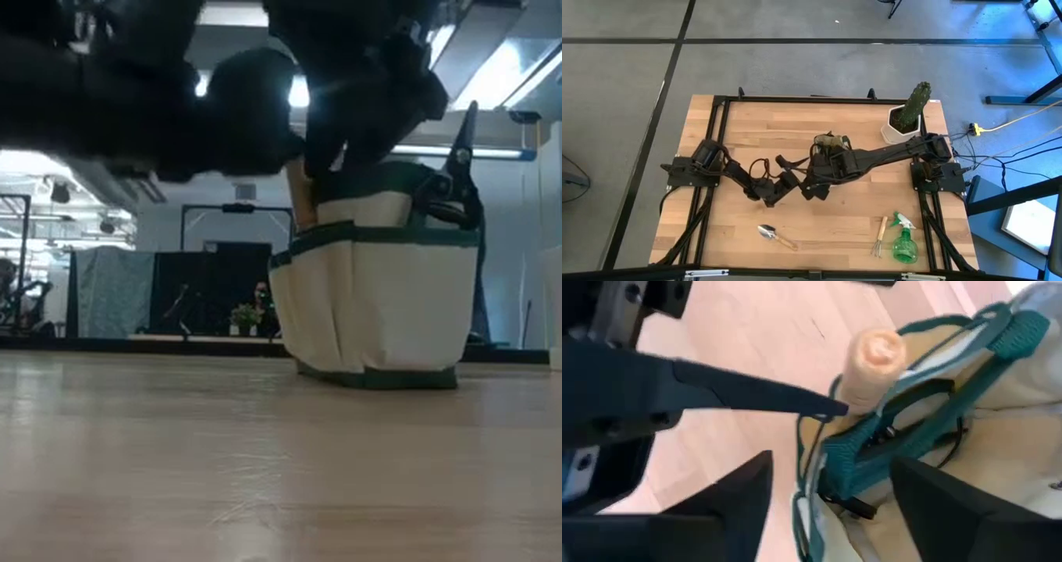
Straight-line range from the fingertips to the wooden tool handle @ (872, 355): 2in.
